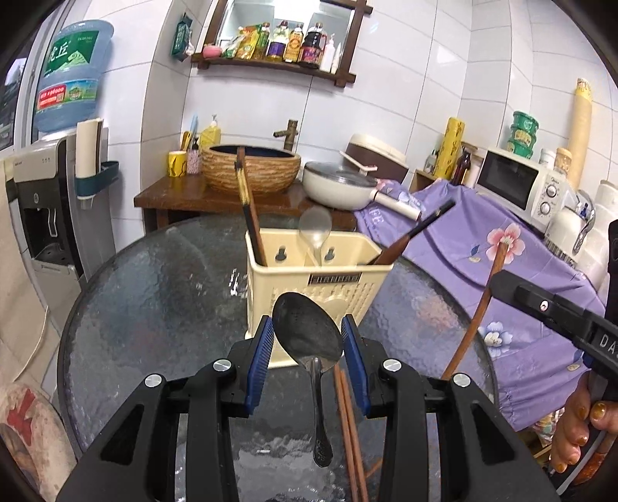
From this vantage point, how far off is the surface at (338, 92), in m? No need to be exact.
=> 0.94 meters
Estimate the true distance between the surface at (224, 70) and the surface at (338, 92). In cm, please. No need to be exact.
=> 56 centimeters
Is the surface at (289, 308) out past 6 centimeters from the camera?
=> yes
